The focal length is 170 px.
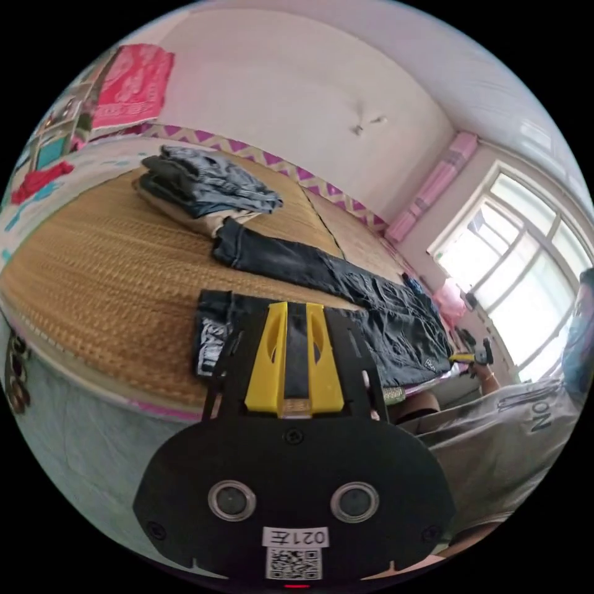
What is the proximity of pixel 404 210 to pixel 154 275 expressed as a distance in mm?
4022

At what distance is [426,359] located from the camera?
77.5 cm

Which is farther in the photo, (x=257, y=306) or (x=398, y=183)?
(x=398, y=183)

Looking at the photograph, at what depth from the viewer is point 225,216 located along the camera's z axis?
1.932 feet

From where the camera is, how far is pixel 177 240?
0.484 m

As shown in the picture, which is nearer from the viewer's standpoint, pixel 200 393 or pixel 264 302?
pixel 200 393

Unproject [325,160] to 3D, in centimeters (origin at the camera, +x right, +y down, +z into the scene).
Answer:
(45.8, -241.6, 236.0)

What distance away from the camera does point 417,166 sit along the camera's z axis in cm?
234.3

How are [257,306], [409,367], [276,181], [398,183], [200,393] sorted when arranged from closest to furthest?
[200,393]
[257,306]
[409,367]
[276,181]
[398,183]

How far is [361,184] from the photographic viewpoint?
2728 mm

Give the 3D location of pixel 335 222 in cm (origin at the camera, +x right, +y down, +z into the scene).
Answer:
(40.0, -85.8, 172.3)

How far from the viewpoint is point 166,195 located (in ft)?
1.477

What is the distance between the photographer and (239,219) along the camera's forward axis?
0.686 meters

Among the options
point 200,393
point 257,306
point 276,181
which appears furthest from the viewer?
point 276,181

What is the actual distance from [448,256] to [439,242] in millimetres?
313

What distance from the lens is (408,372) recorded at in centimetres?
61.3

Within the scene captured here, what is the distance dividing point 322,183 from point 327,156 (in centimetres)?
50.7

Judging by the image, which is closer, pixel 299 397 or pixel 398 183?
pixel 299 397

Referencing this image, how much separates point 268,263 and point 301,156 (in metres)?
2.813

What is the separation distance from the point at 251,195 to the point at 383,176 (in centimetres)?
333.4

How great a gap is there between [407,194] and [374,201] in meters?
0.829

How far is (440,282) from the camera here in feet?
8.068

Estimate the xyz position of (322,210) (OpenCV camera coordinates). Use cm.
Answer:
(28.4, -107.8, 184.9)
